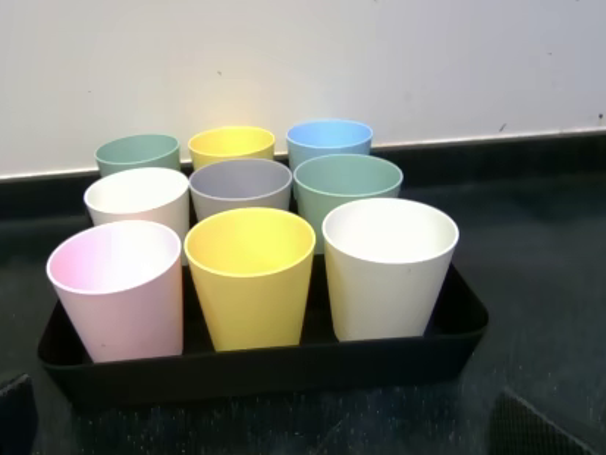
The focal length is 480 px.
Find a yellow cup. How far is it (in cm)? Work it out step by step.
Position in the image: (251, 244)
Edges: (247, 209), (258, 347)
Size in the image = √((258 − 247)² + (347 − 209)²) = 138 px
Physical size ≈ 8.6 cm
Depth = focal length × physical size ÷ size in the image = 480 × 8.6 ÷ 138 = 29.9 cm
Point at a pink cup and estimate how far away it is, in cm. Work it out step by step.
Position in the image: (115, 266)
Edges: (110, 223), (123, 358)
Size in the image = √((123 − 110)² + (358 − 223)²) = 136 px
Physical size ≈ 8.5 cm
Depth = focal length × physical size ÷ size in the image = 480 × 8.5 ÷ 136 = 30.0 cm
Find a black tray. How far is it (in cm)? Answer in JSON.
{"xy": [326, 363], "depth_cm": 27.2}
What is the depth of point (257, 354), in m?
0.265
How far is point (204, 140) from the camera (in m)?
0.419
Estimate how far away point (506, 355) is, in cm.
30.0
